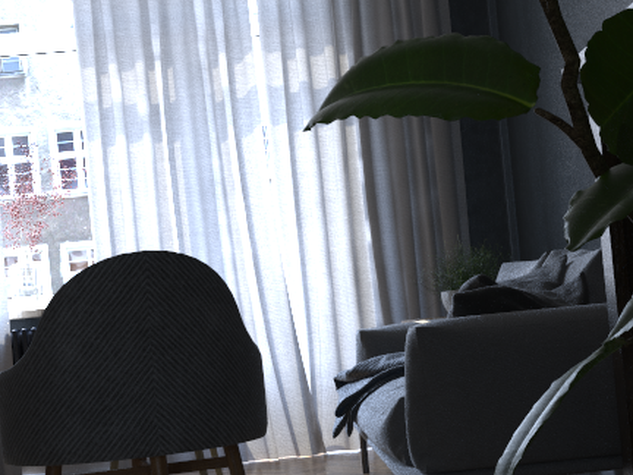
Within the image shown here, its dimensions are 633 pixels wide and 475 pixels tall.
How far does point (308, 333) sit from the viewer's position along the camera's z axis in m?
6.30

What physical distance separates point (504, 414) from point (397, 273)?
3.31 metres

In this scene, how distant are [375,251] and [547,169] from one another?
109 centimetres

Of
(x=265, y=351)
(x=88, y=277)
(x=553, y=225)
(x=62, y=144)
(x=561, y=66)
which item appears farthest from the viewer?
(x=62, y=144)

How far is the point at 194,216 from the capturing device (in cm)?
635

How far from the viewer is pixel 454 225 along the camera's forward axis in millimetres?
6362

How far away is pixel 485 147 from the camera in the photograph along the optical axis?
21.7 ft

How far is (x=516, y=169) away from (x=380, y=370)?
1883 millimetres

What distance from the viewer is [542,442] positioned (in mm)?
3090

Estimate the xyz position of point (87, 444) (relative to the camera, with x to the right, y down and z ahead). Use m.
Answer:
(-0.51, 0.46, 2.88)

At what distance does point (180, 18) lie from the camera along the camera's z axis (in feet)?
21.1

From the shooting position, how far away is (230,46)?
20.9 feet

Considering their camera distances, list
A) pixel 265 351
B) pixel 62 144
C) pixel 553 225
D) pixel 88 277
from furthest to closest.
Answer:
pixel 62 144 → pixel 265 351 → pixel 553 225 → pixel 88 277

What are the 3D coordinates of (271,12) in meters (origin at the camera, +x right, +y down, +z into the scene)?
(-0.22, -1.10, 6.45)

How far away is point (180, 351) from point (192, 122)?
3578mm

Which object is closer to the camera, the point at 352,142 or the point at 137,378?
the point at 137,378

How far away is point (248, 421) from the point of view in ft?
10.00

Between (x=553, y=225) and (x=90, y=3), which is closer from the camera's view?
(x=553, y=225)

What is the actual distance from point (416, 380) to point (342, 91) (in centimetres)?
213

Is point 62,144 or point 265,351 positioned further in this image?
point 62,144

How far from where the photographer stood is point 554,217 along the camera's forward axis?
18.1ft

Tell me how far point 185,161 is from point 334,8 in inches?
41.2

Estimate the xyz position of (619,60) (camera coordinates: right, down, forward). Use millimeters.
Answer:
(199, -116, 854)
